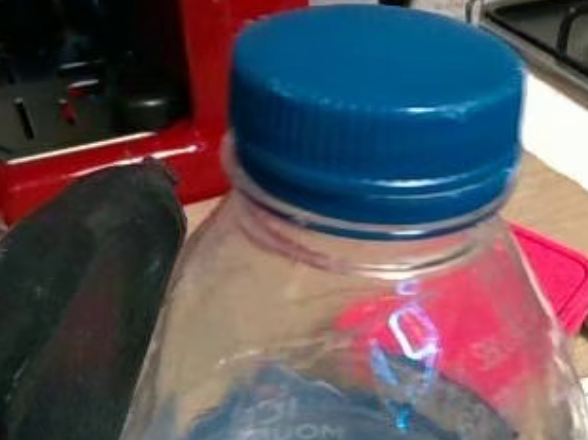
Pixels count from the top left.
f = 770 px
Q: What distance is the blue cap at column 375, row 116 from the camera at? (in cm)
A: 7.1
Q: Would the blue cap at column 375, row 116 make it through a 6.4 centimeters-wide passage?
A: Yes
